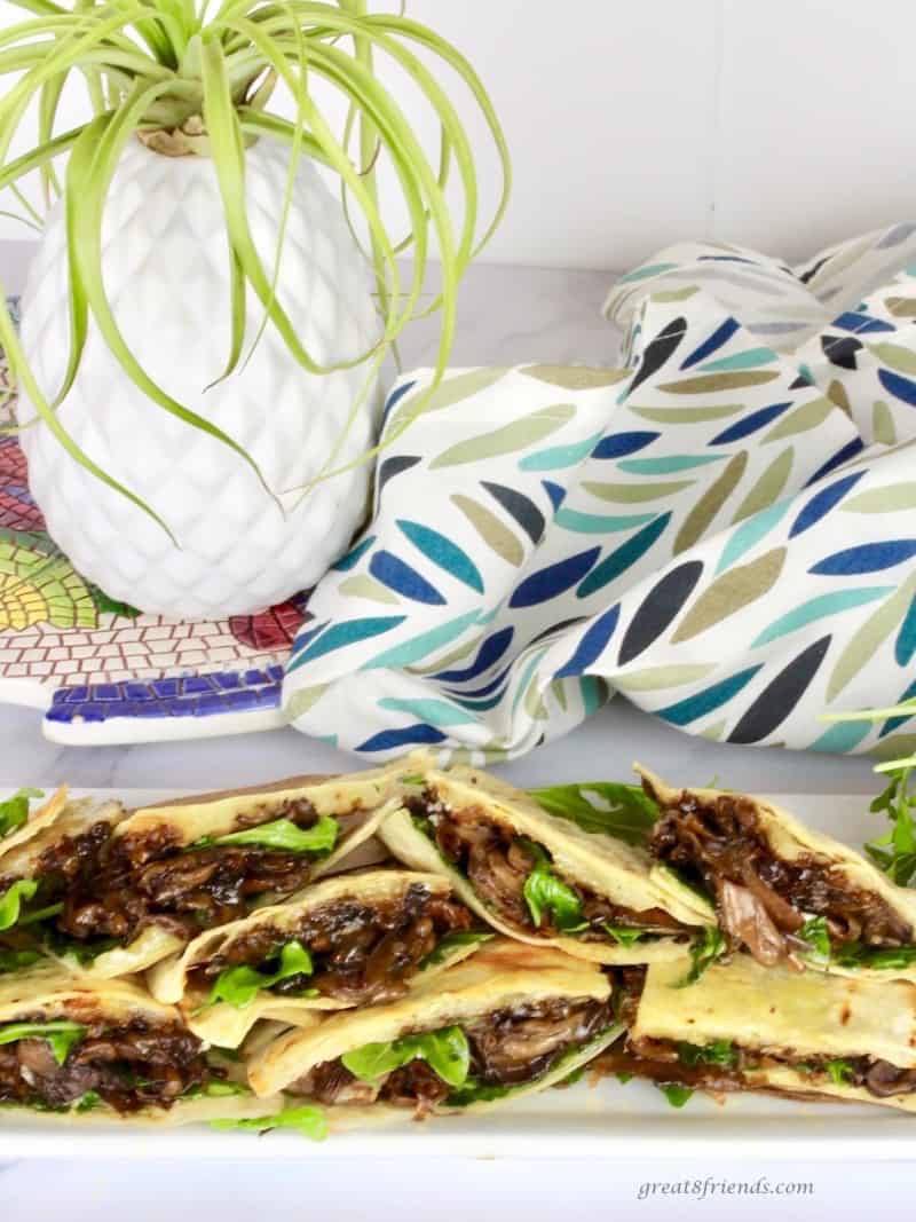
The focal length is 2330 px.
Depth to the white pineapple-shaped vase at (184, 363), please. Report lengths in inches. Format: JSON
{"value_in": 27.0}
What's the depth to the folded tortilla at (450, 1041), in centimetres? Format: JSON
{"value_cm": 63.6}
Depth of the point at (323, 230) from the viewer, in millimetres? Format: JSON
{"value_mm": 708}
